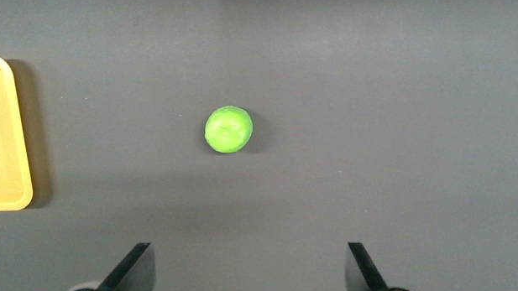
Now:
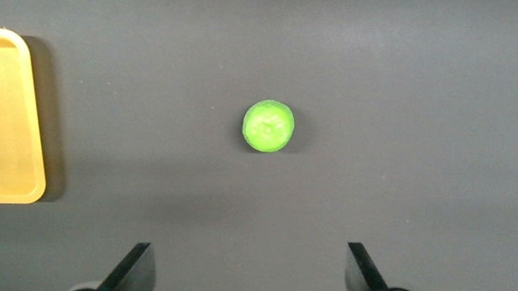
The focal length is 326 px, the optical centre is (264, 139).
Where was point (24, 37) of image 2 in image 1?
[8, 60]
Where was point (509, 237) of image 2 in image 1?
[461, 222]
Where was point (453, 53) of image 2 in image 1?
[395, 55]
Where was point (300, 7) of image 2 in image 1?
[253, 21]
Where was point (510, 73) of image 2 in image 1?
[447, 71]
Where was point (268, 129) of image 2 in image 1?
[225, 132]
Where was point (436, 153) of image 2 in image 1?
[386, 147]
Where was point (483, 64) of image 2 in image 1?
[423, 64]
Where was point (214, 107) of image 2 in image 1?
[181, 115]
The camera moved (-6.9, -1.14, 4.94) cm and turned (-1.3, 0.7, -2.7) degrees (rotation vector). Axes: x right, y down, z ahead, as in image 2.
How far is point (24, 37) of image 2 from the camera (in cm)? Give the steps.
Match in image 1: (8, 60)
Lens distortion: small
With the camera's turn undone = (8, 60) rotated by (1.3, -0.7, 2.7) degrees = (4, 39)
Shift in x = 4 - 24 = -20 px
Pixels from centre = 4 - 264 = -260 px
Depth = (focal length × move right - pixels from centre × move ahead) / shift = (326 × (-6.9) - (-260) × 4.94) / (-20) = (-2249.4 - (-1284.4)) / (-20) = -965 / (-20) = 48.2 cm
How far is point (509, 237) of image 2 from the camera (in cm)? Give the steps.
Match in image 1: (461, 222)
Lens distortion: small
With the camera's turn undone = (461, 222) rotated by (1.3, -0.7, 2.7) degrees = (451, 223)
Shift in x = 451 - 509 = -58 px
Pixels from centre = 451 - 264 = 187 px
Depth = (focal length × move right - pixels from centre × move ahead) / shift = (326 × (-6.9) - 187 × 4.94) / (-58) = (-2249.4 - 923.78) / (-58) = -3173.18 / (-58) = 54.7 cm
